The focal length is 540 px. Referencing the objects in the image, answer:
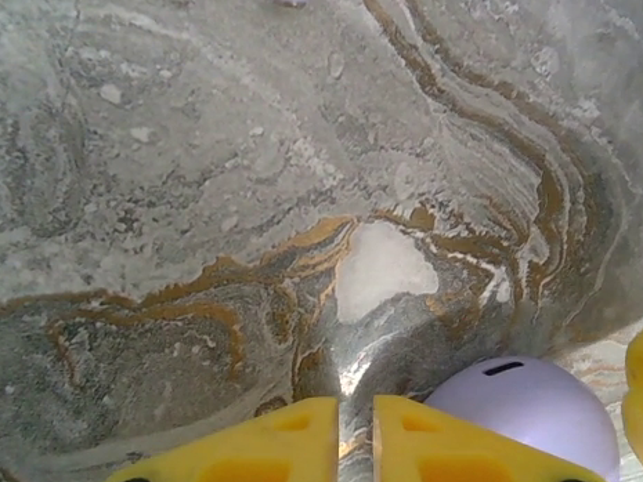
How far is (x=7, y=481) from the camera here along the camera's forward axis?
0.084 meters

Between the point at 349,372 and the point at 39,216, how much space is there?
0.058 m

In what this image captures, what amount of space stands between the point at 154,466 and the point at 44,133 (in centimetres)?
4.7

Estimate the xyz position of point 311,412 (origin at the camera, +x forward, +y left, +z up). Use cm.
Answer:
(8.3, 0.1, -2.6)

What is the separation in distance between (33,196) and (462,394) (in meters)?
0.078

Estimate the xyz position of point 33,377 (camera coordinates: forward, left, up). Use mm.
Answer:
(83, 43, -20)

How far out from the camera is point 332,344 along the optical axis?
0.100 metres

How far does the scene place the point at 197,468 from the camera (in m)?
0.069

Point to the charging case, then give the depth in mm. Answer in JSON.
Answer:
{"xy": [526, 408], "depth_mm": 96}

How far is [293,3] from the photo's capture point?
81mm

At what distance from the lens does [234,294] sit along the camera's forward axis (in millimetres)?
91

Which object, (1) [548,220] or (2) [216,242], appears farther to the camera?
(1) [548,220]

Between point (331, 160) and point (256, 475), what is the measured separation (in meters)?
0.050

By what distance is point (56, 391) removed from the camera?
0.084m

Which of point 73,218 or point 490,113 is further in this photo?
point 490,113

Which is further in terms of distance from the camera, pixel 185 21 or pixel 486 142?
pixel 486 142

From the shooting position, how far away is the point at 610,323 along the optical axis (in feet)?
0.413

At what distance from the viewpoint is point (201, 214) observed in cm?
8.7
